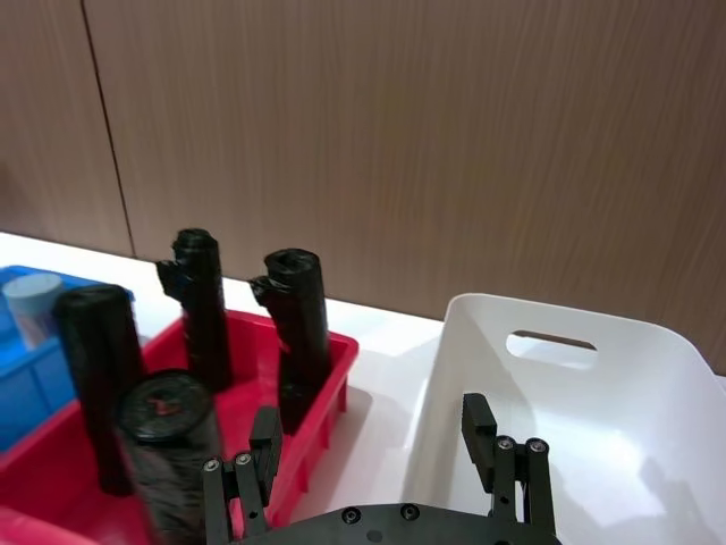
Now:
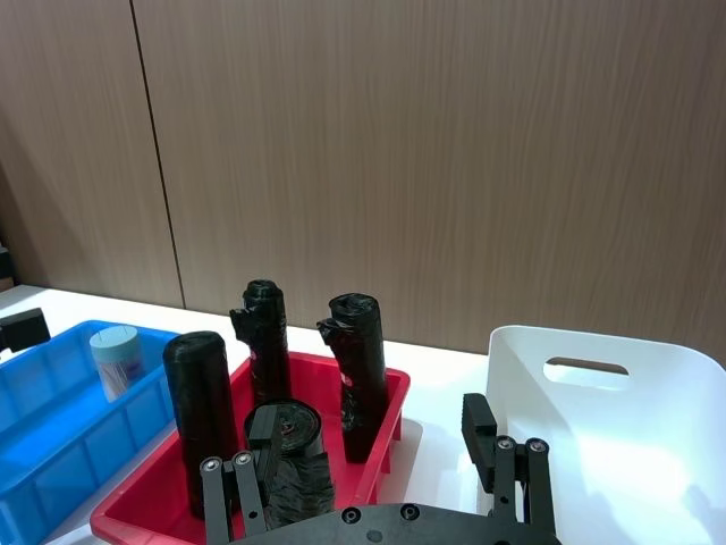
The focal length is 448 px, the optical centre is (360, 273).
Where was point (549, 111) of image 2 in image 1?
[536, 51]
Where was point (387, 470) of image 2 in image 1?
[326, 446]
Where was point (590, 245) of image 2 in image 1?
[570, 209]
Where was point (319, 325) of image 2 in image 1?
[251, 283]
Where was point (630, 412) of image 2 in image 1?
[594, 392]
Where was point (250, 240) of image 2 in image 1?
[202, 186]
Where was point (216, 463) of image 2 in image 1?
on the gripper
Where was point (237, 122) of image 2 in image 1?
[186, 48]
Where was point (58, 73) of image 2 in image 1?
out of view
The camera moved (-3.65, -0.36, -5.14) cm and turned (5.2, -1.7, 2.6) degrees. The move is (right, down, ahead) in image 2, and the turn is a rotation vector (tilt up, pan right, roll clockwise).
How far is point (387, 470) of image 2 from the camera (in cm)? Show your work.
Match in image 1: (326, 446)
Lens distortion: small
With the camera's turn undone = (326, 446) rotated by (-5.2, 1.7, -2.6) degrees = (347, 495)
Parallax in x = 347 - 387 = -40 px
Pixels from centre = 347 - 360 = -13 px
Depth = (focal length * move right - pixels from centre * move ahead) / parallax = (448 * (-3.65) - (-13) * (-5.14)) / (-40) = (-1635.2 - 66.82) / (-40) = -1702.02 / (-40) = 42.6 cm
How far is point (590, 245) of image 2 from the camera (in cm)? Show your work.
Match in image 1: (570, 209)
Lens distortion: small
With the camera's turn undone = (570, 209) rotated by (-5.2, 1.7, -2.6) degrees = (582, 240)
Parallax in x = 582 - 590 = -8 px, too small to triangulate
Estimated depth ≈ 54.0 cm
